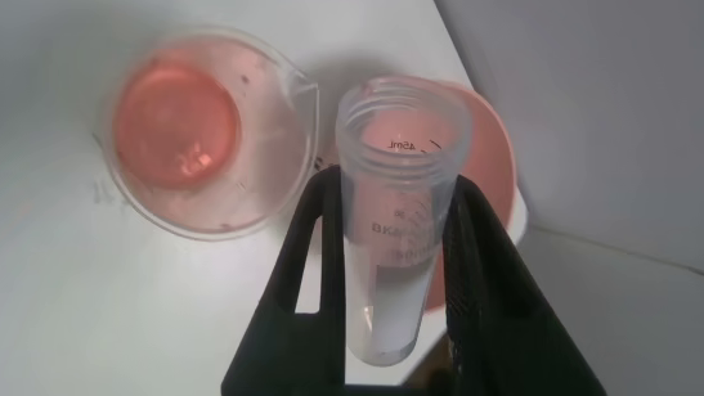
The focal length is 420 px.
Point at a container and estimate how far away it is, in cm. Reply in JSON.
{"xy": [198, 129], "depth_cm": 24.6}
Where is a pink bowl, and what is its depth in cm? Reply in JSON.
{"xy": [494, 160], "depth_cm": 30.0}
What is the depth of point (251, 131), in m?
0.266
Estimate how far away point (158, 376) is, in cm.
26.3
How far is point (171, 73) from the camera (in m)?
0.234
